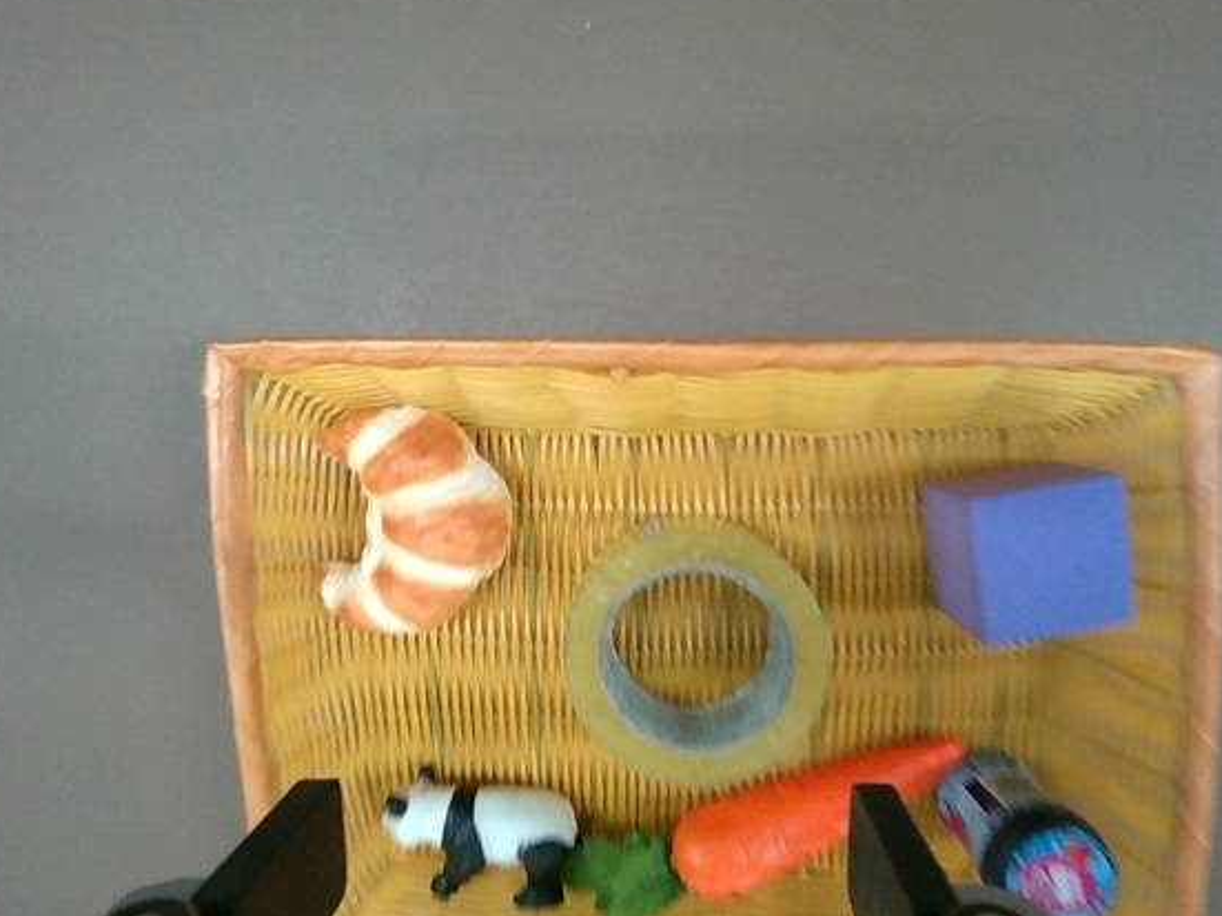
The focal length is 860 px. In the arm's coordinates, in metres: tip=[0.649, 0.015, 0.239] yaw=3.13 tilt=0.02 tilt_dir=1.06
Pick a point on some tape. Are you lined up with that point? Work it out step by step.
Tape: at (724, 741)
Where the gripper would land: (631, 607)
Offset right in the picture: about 0.039 m
Offset up in the picture: about -0.063 m
Picture right, in the arm's axes = (cos(yaw), sin(yaw)) = (cos(3.13), sin(3.13)) = (-1.000, 0.012)
Picture up, in the arm's axes = (-sin(yaw), cos(yaw)) = (-0.012, -1.000)
Move = offset right * picture right + offset up * picture up = 0.039 * (-1.000, 0.012) + (-0.063) * (-0.012, -1.000) = (-0.038, 0.063) m
Goal = tip + move = (0.649, 0.015) + (-0.038, 0.063) = (0.611, 0.078) m
Length of the move = sqrt((-0.038)^2 + 0.063^2) = 0.074 m
Lined up (within 0.02 m)? 0.074 >= 0.02, so no
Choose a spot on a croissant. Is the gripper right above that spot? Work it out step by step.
Croissant: at (438, 504)
Where the gripper would land: (631, 607)
Offset right in the picture: about -0.078 m
Offset up in the picture: about 0.046 m
Picture right, in the arm's axes = (cos(yaw), sin(yaw)) = (cos(3.13), sin(3.13)) = (-1.000, 0.012)
Picture up, in the arm's axes = (-sin(yaw), cos(yaw)) = (-0.012, -1.000)
Move = offset right * picture right + offset up * picture up = -0.078 * (-1.000, 0.012) + 0.046 * (-0.012, -1.000) = (0.077, -0.047) m
Goal = tip + move = (0.649, 0.015) + (0.077, -0.047) = (0.726, -0.032) m
Length of the move = sqrt(0.077^2 + (-0.047)^2) = 0.090 m
Lined up (within 0.02 m)? 0.090 >= 0.02, so no
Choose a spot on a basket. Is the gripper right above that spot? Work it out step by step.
Basket: at (803, 444)
Where the gripper would land: (631, 607)
Offset right in the picture: about 0.079 m
Offset up in the picture: about 0.065 m
Picture right, in the arm's axes = (cos(yaw), sin(yaw)) = (cos(3.13), sin(3.13)) = (-1.000, 0.012)
Picture up, in the arm's axes = (-sin(yaw), cos(yaw)) = (-0.012, -1.000)
Move = offset right * picture right + offset up * picture up = 0.079 * (-1.000, 0.012) + 0.065 * (-0.012, -1.000) = (-0.080, -0.064) m
Goal = tip + move = (0.649, 0.015) + (-0.080, -0.064) = (0.569, -0.049) m
Length of the move = sqrt((-0.080)^2 + (-0.064)^2) = 0.102 m
Lined up (within 0.02 m)? 0.102 >= 0.02, so no
